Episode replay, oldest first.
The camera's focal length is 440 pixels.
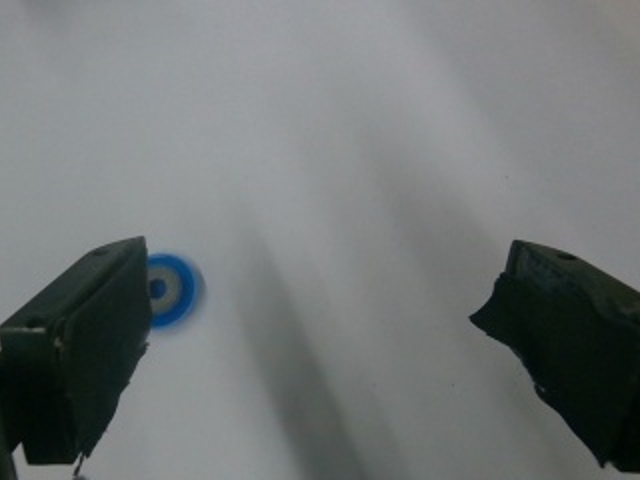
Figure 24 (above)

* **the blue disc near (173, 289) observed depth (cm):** 16.0
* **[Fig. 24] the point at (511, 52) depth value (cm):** 20.9
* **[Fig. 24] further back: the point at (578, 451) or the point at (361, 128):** point at (361, 128)
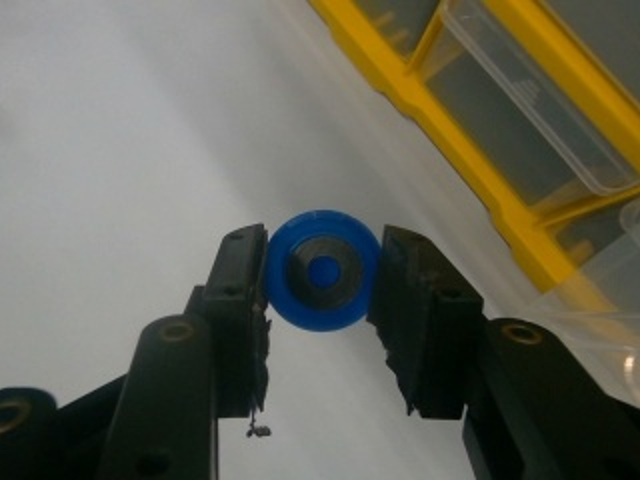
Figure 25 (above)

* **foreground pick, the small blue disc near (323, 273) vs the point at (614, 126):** small blue disc near (323, 273)
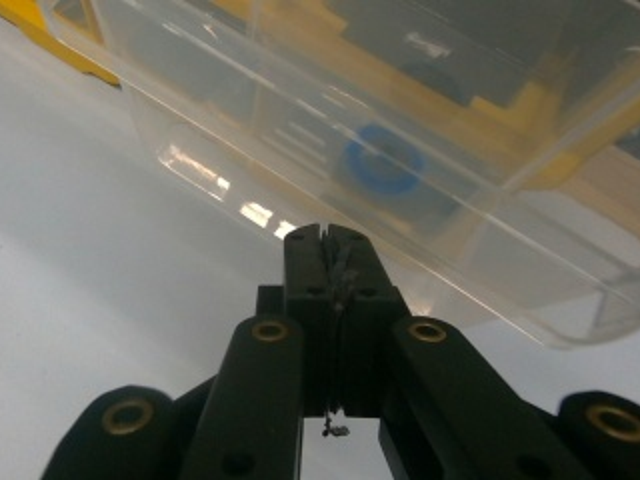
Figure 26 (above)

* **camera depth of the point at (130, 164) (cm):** 27.1
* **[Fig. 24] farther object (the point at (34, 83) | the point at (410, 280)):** point at (34, 83)
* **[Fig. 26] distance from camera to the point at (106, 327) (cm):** 23.2
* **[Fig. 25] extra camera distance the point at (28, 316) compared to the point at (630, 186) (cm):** 6.2
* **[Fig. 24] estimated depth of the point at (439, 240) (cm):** 17.8
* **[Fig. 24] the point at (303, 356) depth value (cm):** 16.1
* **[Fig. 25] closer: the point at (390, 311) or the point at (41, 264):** point at (390, 311)
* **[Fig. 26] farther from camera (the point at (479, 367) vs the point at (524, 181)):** point at (524, 181)
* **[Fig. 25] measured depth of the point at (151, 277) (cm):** 26.8
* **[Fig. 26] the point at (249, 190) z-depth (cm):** 28.2
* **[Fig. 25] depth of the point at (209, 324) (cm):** 7.2
